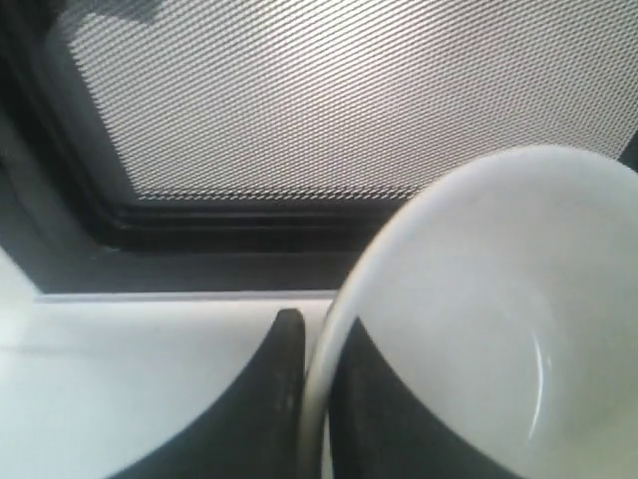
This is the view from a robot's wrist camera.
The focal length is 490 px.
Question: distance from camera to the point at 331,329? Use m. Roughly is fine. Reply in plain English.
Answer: The z-distance from the camera to the point at 331,329 is 0.10 meters.

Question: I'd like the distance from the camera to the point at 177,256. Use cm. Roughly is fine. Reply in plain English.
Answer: From the viewpoint of this photo, the point at 177,256 is 30 centimeters away.

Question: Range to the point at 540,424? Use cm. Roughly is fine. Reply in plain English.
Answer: The point at 540,424 has a depth from the camera of 16 centimeters.

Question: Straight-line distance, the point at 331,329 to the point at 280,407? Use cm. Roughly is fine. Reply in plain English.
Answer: Between the point at 331,329 and the point at 280,407, the distance is 3 centimeters.

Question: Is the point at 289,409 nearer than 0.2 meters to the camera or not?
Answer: Yes.

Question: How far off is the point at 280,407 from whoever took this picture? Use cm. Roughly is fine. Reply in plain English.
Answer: Looking through the camera, the point at 280,407 is about 8 centimeters away.

